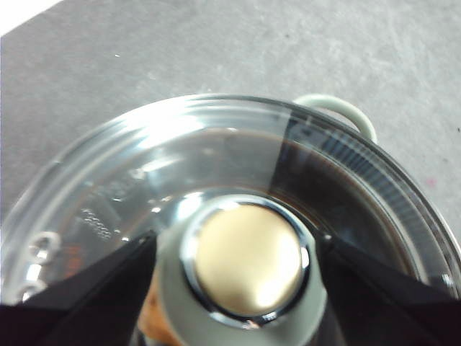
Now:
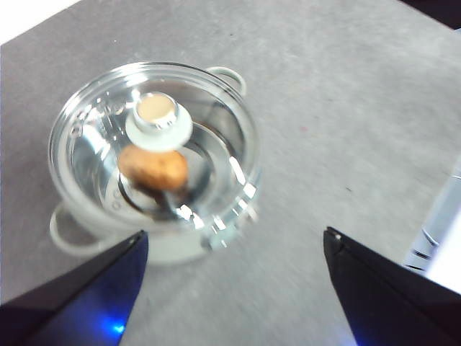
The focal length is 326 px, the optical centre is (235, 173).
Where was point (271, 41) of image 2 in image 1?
[347, 42]
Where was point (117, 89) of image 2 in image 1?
[127, 160]
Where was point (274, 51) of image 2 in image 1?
[356, 57]
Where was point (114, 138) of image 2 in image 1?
hidden
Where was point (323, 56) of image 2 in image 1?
[429, 61]
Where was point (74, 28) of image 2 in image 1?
[55, 40]
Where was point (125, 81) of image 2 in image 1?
[144, 141]
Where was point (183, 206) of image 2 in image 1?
out of view
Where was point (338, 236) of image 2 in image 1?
on the gripper
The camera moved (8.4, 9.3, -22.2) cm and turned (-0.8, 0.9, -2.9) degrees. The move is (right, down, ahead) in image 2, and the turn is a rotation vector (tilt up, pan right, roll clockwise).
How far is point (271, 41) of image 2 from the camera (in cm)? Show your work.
Same point in image 1: (347, 42)
Lens distortion: small
Without the rotation = (347, 42) rotated by (0.8, -0.9, 2.9) degrees = (348, 43)
Disparity in x = 348 - 271 = 77 px
Pixels from centre = 348 - 235 = 113 px
Depth = (focal length × move right - pixels from centre × move ahead) / disparity = (326 × 8.4 - 113 × (-22.2)) / 77 = (2738.4 - (-2508.6)) / 77 = 5247 / 77 = 68.1 cm
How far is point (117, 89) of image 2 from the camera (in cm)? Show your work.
Same point in image 1: (127, 160)
Lens distortion: small
Without the rotation = (127, 160) rotated by (0.8, -0.9, 2.9) degrees = (122, 150)
Disparity in y = 150 - 89 = 61 px
Pixels from centre = 150 - 173 = -23 px
Depth = (focal length × move down - pixels from centre × move ahead) / disparity = (326 × 9.3 - (-23) × (-22.2)) / 61 = (3031.8 - 510.6) / 61 = 2521.2 / 61 = 41.3 cm
